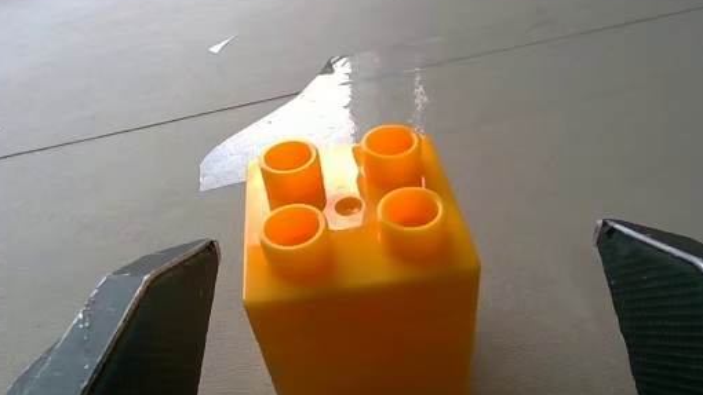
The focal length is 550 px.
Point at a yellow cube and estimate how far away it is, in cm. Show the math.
Position in the image: (361, 262)
Edge pixels: (243, 296), (478, 260)
Apparent size = √((478 - 243)² + (296 - 260)²) = 238 px
Real size ≈ 3.3 cm
Distance from the camera = focal length × real size / apparent size = 550 × 3.3 / 238 = 7.6 cm
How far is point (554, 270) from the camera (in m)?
0.118
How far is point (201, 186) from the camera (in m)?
0.155
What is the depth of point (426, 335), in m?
0.083
